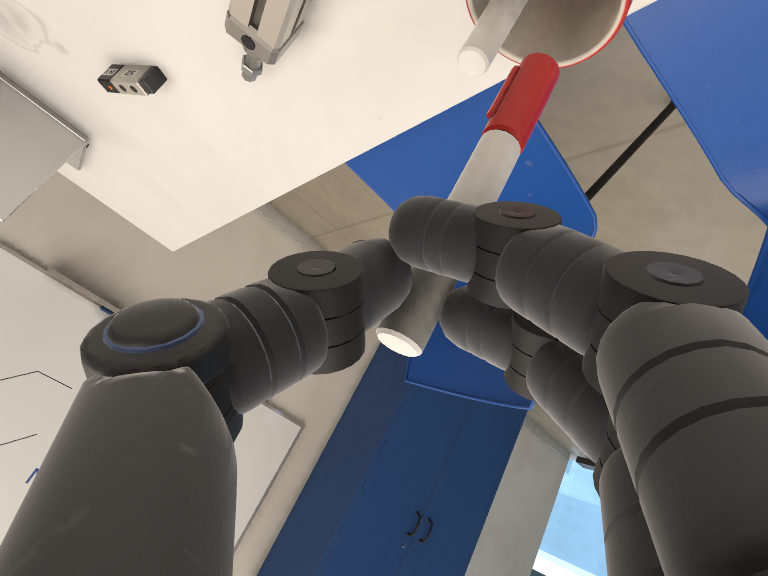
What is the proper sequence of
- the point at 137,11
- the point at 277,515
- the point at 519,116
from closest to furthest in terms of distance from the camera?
the point at 519,116 < the point at 137,11 < the point at 277,515

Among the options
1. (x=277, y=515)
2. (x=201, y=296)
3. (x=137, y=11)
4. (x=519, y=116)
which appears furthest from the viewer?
(x=277, y=515)

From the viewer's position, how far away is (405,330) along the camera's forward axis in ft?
0.48

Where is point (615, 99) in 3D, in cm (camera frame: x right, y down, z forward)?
(55.9, -45.5, 120.1)

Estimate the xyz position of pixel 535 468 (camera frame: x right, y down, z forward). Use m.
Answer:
(1.147, 1.366, 3.763)

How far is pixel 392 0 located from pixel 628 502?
405 mm

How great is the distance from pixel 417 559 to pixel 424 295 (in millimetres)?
2764

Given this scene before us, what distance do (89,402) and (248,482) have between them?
105.59 inches

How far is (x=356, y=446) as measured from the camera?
2567mm

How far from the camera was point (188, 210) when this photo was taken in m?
1.05

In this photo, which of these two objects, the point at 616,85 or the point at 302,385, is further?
the point at 302,385

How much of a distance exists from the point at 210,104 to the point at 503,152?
57.9cm

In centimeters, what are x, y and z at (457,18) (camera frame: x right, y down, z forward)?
(5.6, -20.5, 37.9)

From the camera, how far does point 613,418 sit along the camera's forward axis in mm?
77

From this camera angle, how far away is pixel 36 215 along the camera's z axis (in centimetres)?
207.9

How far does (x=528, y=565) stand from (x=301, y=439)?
217.0 centimetres

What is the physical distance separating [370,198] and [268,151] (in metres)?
1.46

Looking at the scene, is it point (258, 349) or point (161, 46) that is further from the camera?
point (161, 46)

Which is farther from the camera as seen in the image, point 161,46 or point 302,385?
point 302,385

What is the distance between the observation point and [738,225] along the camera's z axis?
4.411 feet

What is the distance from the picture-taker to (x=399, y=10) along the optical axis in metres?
0.40

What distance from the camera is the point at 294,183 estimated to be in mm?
728

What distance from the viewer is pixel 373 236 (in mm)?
2417
